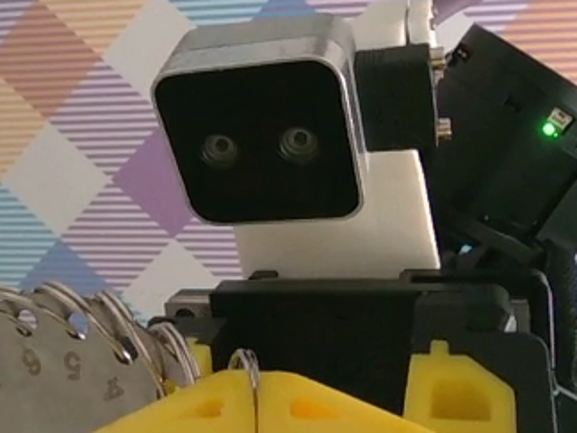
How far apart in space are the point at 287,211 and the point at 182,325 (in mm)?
38

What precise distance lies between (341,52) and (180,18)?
1.809 feet

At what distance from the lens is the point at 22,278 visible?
29.54 inches

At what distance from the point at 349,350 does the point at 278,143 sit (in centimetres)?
5.3

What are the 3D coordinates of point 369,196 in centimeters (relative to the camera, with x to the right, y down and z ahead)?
(1.9, -0.5, 16.6)

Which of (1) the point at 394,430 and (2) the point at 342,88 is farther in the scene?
(2) the point at 342,88

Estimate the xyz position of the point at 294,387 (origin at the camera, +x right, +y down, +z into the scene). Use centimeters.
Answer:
(0.1, 2.1, 8.7)

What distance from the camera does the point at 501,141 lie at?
224mm

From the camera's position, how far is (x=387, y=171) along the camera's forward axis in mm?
162

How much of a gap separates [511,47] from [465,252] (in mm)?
70

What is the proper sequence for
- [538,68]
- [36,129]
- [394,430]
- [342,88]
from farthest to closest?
1. [36,129]
2. [538,68]
3. [342,88]
4. [394,430]

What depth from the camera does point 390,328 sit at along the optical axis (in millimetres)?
164

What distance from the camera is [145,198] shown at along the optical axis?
71.1 cm

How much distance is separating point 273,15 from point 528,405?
1.853ft

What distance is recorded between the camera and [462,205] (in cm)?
23.1

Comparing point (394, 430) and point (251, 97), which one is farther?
point (251, 97)

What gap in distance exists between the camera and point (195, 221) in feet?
2.336

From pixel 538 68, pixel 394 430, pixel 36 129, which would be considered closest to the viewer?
pixel 394 430

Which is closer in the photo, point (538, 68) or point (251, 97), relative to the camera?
point (251, 97)

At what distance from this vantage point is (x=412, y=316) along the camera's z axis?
6.40 inches

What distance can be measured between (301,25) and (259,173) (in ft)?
0.110

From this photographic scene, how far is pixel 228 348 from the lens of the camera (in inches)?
6.54

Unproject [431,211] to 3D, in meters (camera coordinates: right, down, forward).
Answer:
(0.047, -0.002, 0.235)
